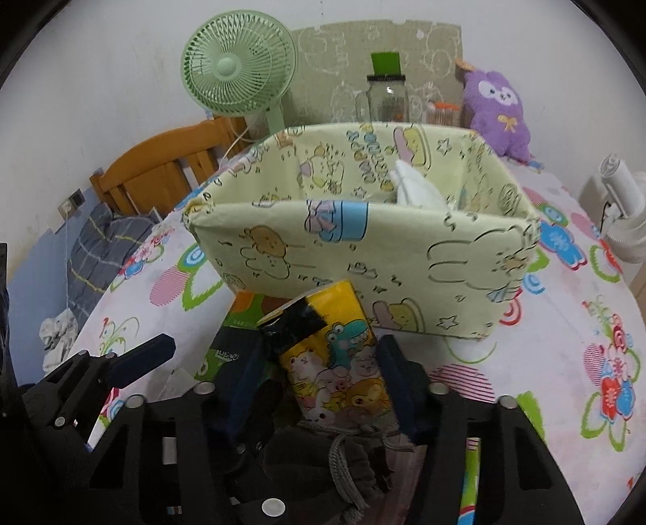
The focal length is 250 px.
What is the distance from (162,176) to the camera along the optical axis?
713mm

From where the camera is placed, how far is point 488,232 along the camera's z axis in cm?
8.7

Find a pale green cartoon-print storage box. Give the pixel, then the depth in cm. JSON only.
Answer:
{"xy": [363, 259], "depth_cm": 12.1}

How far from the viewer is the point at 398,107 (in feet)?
1.143

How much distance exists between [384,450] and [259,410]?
6.3 centimetres

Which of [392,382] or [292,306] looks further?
[292,306]

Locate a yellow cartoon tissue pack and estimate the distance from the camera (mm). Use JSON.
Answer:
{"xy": [339, 355], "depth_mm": 117}

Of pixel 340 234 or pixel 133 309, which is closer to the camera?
pixel 340 234

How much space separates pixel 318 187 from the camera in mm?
258

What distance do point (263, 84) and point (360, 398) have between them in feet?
1.442

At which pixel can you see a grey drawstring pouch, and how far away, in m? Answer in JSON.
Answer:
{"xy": [355, 465], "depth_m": 0.084}

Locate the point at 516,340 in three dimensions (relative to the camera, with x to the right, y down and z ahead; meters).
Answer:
(0.142, 0.046, 0.135)

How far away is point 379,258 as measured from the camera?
11.7 centimetres

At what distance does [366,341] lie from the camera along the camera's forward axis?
118mm

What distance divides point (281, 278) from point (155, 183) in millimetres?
917

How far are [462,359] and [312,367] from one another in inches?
3.95

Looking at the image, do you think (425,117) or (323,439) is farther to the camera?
(425,117)

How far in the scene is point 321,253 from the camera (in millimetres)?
124

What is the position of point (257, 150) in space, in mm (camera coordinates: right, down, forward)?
(-55, -109, 190)

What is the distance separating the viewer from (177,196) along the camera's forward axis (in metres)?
0.777
